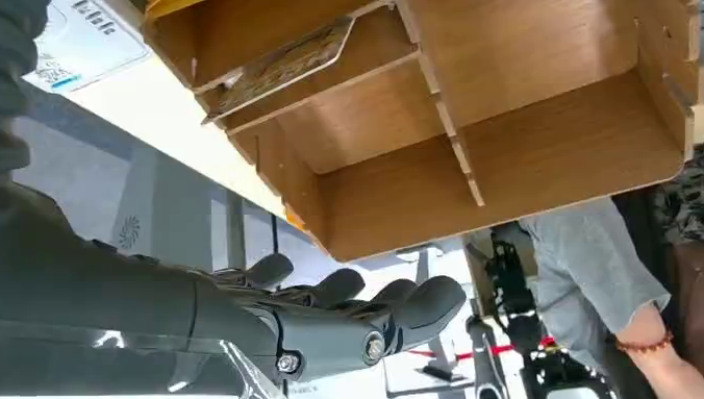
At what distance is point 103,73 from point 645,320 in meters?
0.547

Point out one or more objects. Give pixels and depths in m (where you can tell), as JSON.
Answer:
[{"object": "patterned card", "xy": [288, 66]}, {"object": "box", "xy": [553, 140], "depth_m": 0.248}]

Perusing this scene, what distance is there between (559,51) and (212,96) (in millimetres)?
177

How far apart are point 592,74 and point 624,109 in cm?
2.5

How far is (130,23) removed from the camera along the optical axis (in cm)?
21.8

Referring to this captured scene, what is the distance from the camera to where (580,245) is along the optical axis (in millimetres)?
521

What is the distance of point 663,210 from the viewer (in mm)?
677

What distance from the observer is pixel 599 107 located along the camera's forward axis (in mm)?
244

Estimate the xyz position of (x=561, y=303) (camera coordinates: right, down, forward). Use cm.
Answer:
(29.2, 14.5, 64.8)

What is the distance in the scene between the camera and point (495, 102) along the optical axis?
258 mm

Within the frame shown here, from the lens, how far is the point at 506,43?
23.0cm

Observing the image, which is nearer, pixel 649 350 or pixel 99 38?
pixel 99 38

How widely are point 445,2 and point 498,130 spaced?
83mm

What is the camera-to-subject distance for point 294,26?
0.183 m

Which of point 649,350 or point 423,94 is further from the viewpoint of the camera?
point 649,350

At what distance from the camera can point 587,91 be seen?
0.250m

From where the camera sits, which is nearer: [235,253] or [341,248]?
[341,248]

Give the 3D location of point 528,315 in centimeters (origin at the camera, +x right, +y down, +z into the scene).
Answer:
(66.6, 43.7, 175.5)
